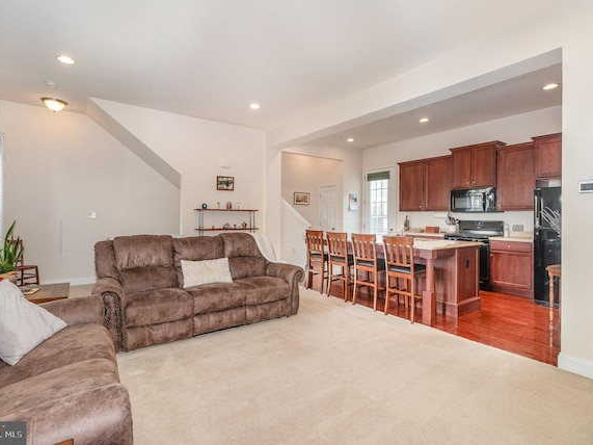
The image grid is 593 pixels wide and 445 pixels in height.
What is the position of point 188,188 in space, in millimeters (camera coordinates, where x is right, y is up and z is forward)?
(-1815, 566, 5363)

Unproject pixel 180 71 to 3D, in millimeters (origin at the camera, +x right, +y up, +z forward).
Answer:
(-1321, 1712, 3624)

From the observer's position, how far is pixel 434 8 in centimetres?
254

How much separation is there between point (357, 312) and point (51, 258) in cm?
498

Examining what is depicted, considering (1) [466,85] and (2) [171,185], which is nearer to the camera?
(1) [466,85]

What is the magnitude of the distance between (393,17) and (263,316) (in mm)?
3105

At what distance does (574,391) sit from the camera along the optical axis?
2.29 meters

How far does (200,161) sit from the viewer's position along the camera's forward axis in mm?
5505

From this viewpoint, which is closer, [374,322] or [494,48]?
[494,48]

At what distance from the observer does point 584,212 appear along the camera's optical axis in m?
2.52

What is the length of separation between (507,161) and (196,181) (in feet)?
16.7

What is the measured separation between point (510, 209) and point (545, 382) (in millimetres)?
3556

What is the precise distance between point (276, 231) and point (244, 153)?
1.60m

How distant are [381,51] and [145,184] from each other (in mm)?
4713

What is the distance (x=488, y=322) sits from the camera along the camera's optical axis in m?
3.75

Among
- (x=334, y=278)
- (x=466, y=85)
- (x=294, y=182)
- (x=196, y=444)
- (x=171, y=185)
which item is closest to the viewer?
(x=196, y=444)

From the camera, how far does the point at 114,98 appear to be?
4.51 m

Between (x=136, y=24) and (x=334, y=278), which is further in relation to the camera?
(x=334, y=278)

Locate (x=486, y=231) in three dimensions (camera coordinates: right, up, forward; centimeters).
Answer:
(330, -15, 574)

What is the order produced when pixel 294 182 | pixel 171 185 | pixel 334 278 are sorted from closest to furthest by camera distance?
pixel 334 278 → pixel 171 185 → pixel 294 182

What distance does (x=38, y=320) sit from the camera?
6.47 feet

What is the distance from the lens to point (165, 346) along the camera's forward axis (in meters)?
3.00

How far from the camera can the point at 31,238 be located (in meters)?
5.07
